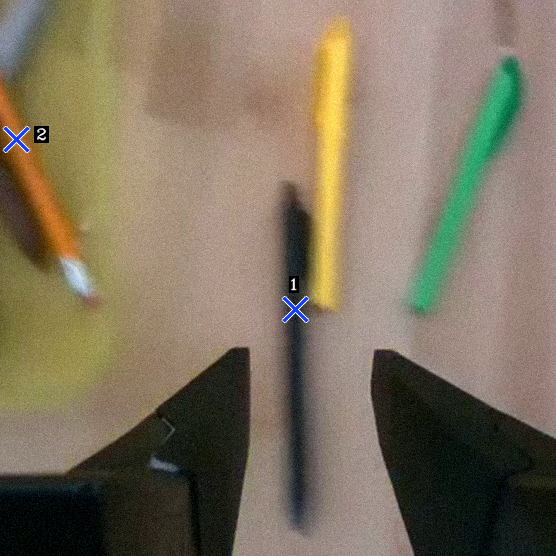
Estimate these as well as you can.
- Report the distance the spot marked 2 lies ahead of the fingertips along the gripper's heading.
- 10.7 centimetres.
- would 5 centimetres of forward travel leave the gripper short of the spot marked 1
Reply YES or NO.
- YES.
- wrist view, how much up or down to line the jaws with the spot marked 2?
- 4.2 centimetres up.
